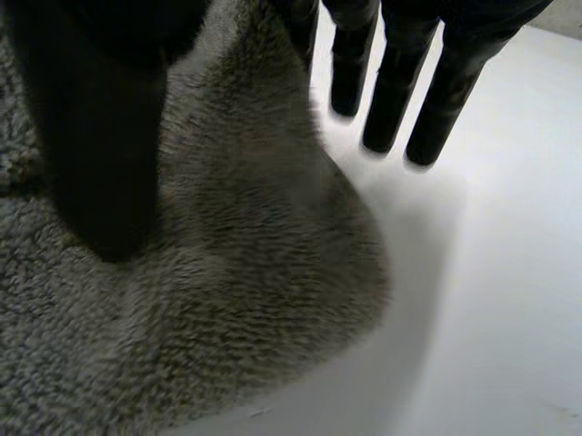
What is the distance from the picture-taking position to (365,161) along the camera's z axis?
0.743 feet

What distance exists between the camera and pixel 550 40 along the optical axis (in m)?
0.518

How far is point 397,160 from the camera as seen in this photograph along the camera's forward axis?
230 mm

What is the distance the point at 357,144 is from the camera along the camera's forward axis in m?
0.238
